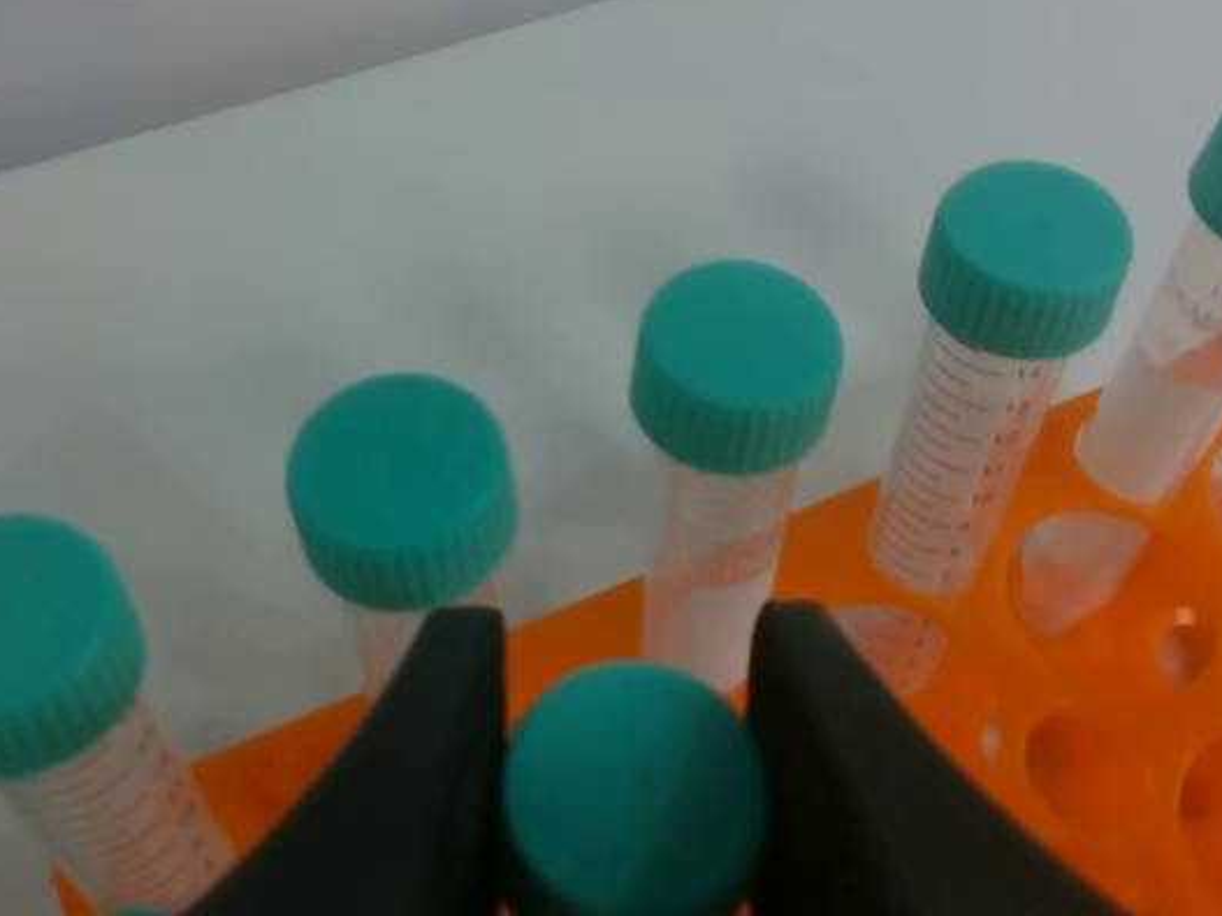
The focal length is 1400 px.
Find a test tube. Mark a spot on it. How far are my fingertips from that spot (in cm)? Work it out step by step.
Where the fingertips would meet: pixel (631, 710), depth ≈ 12.4 cm
Test tube: pixel (634, 789), depth ≈ 10.4 cm
Ahead = object depth − fingertip depth = 10.4 − 12.4 = -2.0 cm
Right of the fingertips ≈ 0.0 cm
Down from the fingertips ≈ 0.1 cm
Distance = √(ahead² + right² + down²) = √((-2.0)² + 0.0² + 0.1²) = 2.0 cm
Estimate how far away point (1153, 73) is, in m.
0.35
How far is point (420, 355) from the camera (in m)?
0.29
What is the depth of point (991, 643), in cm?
19.5
